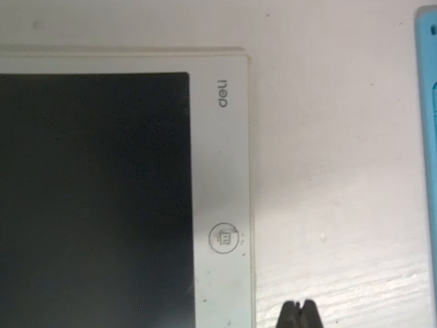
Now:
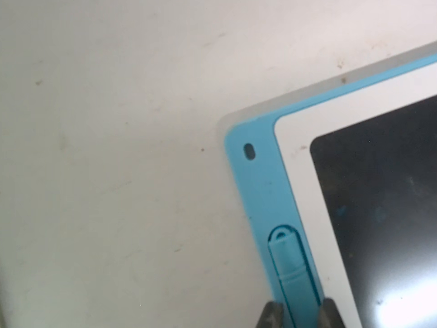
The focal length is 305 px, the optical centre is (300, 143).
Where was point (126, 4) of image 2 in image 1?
out of view
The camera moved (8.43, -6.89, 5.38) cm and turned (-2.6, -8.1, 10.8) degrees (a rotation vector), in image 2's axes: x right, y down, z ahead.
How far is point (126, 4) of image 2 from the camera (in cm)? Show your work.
Match in image 1: out of view, so can't triangulate
Depth ≈ 8.1 cm
